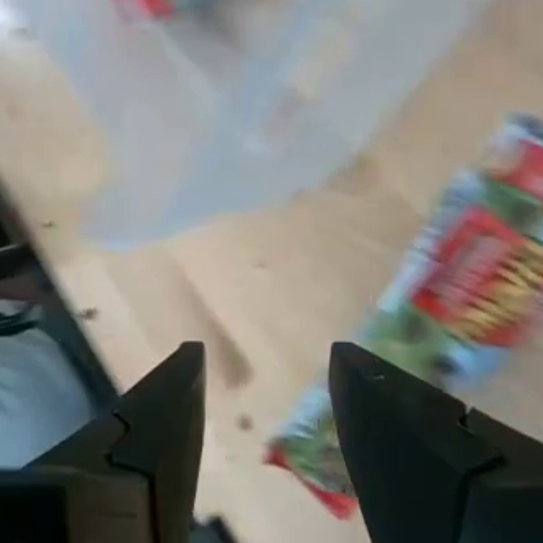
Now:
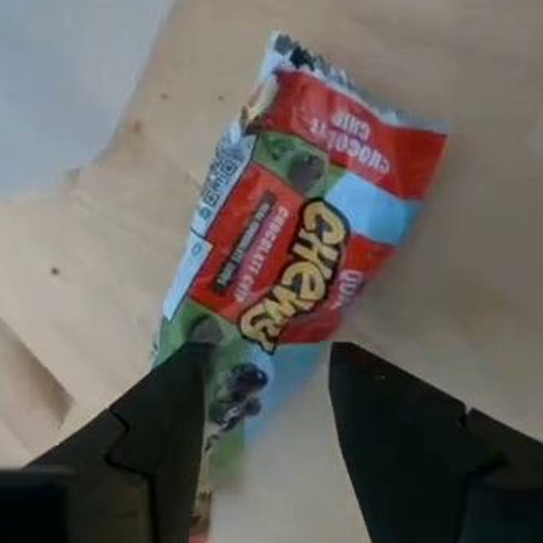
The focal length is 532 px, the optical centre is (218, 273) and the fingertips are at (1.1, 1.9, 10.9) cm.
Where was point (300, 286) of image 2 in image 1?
[505, 301]
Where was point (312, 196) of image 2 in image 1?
[528, 235]
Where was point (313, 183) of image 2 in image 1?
[531, 225]
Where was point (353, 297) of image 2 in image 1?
out of view
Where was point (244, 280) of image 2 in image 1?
[455, 291]
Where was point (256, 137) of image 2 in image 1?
[484, 182]
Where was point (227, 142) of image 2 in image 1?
[456, 183]
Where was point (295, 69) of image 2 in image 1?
[533, 140]
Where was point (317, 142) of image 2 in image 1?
[541, 195]
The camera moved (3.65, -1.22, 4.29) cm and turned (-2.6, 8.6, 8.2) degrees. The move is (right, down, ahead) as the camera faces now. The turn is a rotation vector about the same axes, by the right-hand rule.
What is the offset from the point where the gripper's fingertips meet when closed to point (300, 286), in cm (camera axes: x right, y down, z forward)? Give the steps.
Match in image 1: (505, 301)
Lens distortion: small
Without the rotation = (505, 301) rotated by (2.6, -8.6, -8.2) degrees = (409, 243)
Disparity in x = 409 - 300 = 109 px
Pixels from centre = 409 - 218 = 191 px
Depth = (focal length × move right - pixels from centre × move ahead) / disparity = (532 × 3.65 - 191 × 4.29) / 109 = (1941.8 - 819.39) / 109 = 1122.41 / 109 = 10.3 cm
Right of the camera = (x - centre x) × depth / focal length = (300 - 218) × 10.3 / 532 = 1.6 cm
Down from the camera = (y - centre y) × depth / focal length = (286 - 273) × 10.3 / 532 = 0.3 cm
Offset = (right, down, depth) - fingertips = (1.6, 0.3, 10.3) - (1.1, 1.9, 10.9) = (0.5, -1.6, -0.6) cm
Between the fingers? maybe
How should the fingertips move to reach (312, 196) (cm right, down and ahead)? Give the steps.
Match in image 1: (528, 235)
Lens distortion: small
Without the rotation = (528, 235) rotated by (2.6, -8.6, -8.2) degrees = (421, 179)
Disparity in x = 421 - 312 = 109 px
Pixels from centre = 421 - 218 = 203 px
Depth = (focal length × move right - pixels from centre × move ahead) / disparity = (532 × 3.65 - 203 × 4.29) / 109 = (1941.8 - 870.87) / 109 = 1070.93 / 109 = 9.8 cm
Right of the camera = (x - centre x) × depth / focal length = (312 - 218) × 9.8 / 532 = 1.7 cm
Down from the camera = (y - centre y) × depth / focal length = (196 - 273) × 9.8 / 532 = -1.4 cm
Offset = (right, down, depth) - fingertips = (1.7, -1.4, 9.8) - (1.1, 1.9, 10.9) = (0.6, -3.3, -1.1) cm
Between the fingers? no
